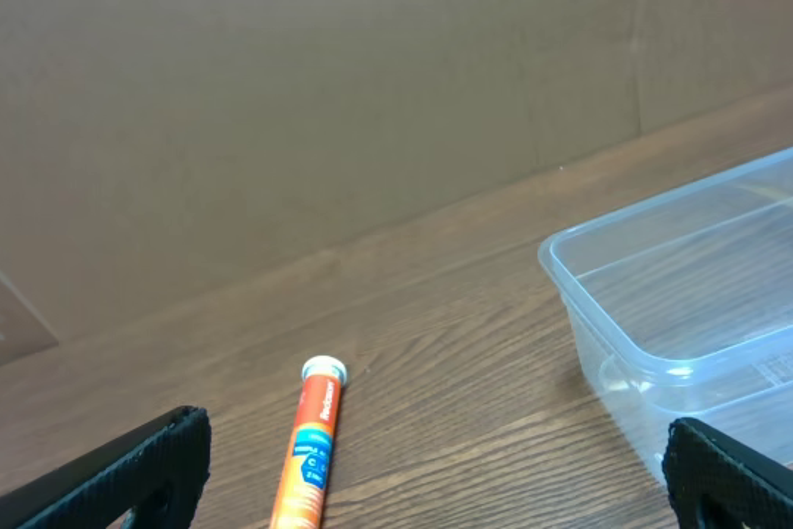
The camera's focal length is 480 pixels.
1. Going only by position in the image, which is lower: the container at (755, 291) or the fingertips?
In the image, the fingertips appear lower than the container at (755, 291).
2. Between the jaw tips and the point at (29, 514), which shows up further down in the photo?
In the photo, the point at (29, 514) appears further down.
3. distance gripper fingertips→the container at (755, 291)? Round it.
It measures 0.33 meters.
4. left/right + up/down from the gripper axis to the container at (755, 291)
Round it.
It's 0.23 meters right and 0.09 meters down in the gripper's frame.
